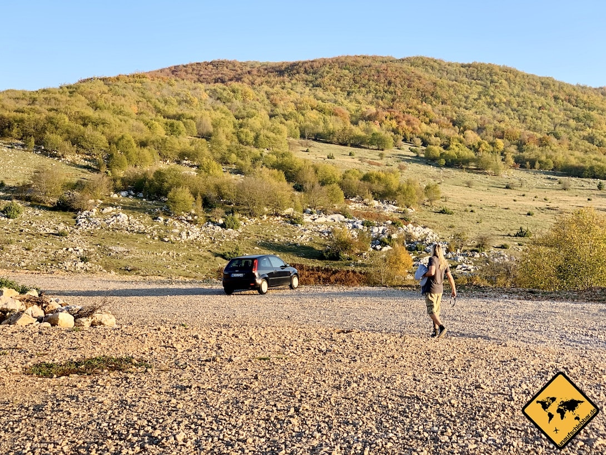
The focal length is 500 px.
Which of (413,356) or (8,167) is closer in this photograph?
(413,356)

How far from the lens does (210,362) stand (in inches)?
281

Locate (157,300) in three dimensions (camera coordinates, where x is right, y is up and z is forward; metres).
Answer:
(-4.51, -2.25, 15.62)

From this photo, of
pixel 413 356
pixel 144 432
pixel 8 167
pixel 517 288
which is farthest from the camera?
pixel 8 167

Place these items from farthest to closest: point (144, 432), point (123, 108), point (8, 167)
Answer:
point (123, 108), point (8, 167), point (144, 432)

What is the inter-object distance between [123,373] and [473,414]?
4275mm

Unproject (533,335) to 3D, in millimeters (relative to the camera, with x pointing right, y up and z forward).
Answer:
(4310, -2022, 9430)

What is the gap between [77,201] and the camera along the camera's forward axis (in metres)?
35.6

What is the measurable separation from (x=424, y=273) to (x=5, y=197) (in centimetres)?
3573

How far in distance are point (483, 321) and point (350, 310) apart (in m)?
3.51

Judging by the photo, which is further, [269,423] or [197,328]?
[197,328]

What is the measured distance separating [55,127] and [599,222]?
50.7 m

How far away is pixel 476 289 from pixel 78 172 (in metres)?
38.3

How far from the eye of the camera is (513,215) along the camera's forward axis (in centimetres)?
5041

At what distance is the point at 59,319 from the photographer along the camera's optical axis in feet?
30.9

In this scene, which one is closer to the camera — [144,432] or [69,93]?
[144,432]

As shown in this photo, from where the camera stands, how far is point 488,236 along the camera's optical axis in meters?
40.2

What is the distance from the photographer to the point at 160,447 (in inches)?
167

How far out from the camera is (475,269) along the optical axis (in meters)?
30.2

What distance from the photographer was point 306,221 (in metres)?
41.3

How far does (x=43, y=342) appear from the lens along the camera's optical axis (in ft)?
26.3

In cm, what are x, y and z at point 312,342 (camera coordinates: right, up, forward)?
(15, -192, 841)

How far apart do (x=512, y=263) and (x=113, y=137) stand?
142 ft
